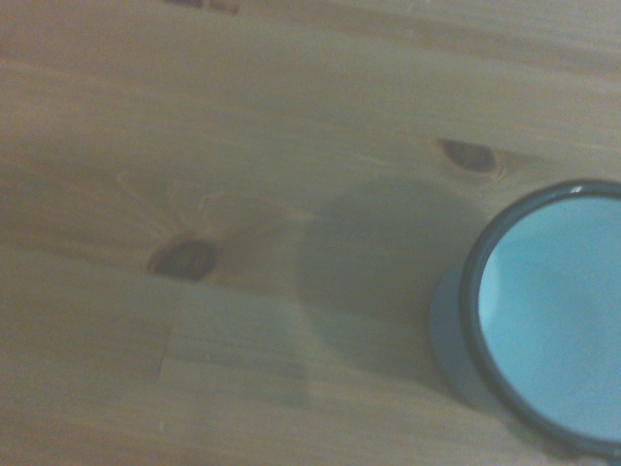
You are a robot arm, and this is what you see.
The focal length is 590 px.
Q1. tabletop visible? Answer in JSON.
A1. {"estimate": true}

